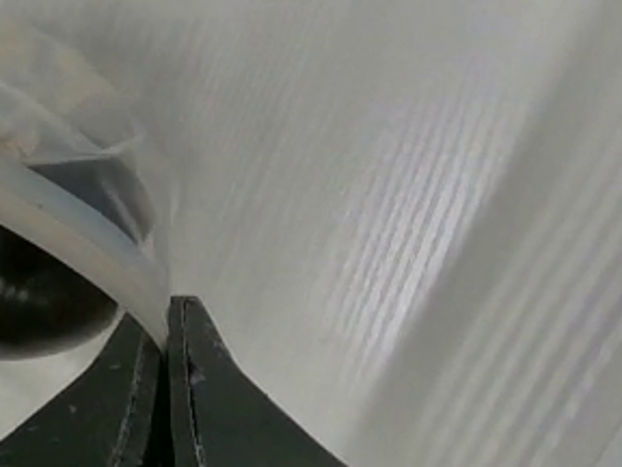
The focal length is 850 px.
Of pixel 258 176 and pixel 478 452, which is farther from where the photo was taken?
pixel 478 452

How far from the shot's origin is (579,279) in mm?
279

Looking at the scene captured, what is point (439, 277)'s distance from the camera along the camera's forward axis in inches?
10.81

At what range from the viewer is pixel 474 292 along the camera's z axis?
0.277 m

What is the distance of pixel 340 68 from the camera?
10.15 inches

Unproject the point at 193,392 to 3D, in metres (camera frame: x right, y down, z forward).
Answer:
(-0.014, 0.018, 0.099)

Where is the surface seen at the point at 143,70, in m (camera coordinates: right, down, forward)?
(-0.051, -0.050, 0.252)

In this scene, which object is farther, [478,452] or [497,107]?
[478,452]

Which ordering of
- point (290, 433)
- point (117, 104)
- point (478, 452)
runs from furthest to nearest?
1. point (478, 452)
2. point (117, 104)
3. point (290, 433)

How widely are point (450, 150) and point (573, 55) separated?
0.046 m

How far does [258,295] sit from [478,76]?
0.095 meters

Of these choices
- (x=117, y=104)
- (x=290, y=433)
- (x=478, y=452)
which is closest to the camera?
(x=290, y=433)

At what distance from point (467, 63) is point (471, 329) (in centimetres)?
8.3

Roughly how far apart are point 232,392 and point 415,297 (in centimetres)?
18.0

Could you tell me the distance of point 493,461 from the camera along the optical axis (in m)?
0.289

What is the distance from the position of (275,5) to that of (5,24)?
82 millimetres

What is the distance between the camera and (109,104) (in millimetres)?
248

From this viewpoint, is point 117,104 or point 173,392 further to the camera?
point 117,104

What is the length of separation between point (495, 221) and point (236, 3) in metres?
0.104

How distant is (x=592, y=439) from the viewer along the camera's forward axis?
0.290 m

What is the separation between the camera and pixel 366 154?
0.866ft

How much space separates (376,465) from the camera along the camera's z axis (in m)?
0.286

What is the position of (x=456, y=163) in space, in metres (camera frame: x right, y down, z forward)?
(0.044, -0.022, 0.267)
